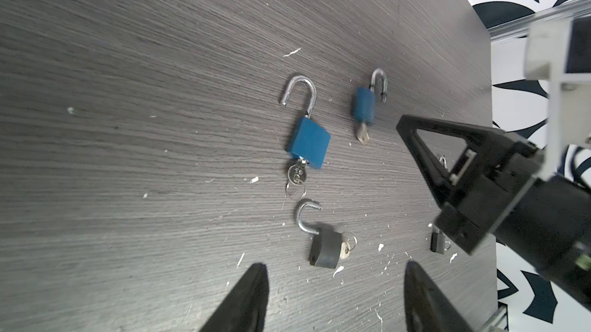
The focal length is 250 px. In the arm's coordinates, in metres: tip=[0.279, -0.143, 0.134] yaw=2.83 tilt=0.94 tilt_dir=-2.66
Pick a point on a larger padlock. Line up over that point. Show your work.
Larger padlock: pixel (306, 146)
Going straight down, the gripper lands at: (210, 230)
Offset right in the picture ≈ 0.075 m
Offset up in the picture ≈ 0.061 m
Picture right, in the arm's axes = (cos(yaw), sin(yaw)) = (cos(2.83), sin(2.83)) = (-0.952, 0.307)
Picture up, in the arm's axes = (-sin(yaw), cos(yaw)) = (-0.307, -0.952)
Move = offset right × picture right + offset up × picture up = 0.075 × (-0.952, 0.307) + 0.061 × (-0.307, -0.952) = (-0.090, -0.035) m
New position = tip + move = (0.279, -0.143) + (-0.090, -0.035) = (0.189, -0.178) m
Length of the move = √((-0.090)² + (-0.035)²) = 0.097 m
Lined up to begin with (within 0.02 m)? 0.097 ≥ 0.02, so no
